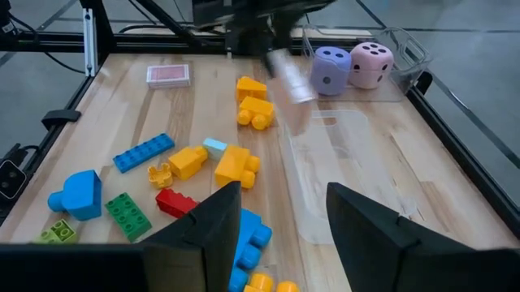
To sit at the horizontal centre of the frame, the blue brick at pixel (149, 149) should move right.
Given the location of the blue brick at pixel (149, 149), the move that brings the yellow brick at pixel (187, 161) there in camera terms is 3.0 in to the left, 0.7 in up and 1.4 in forward.
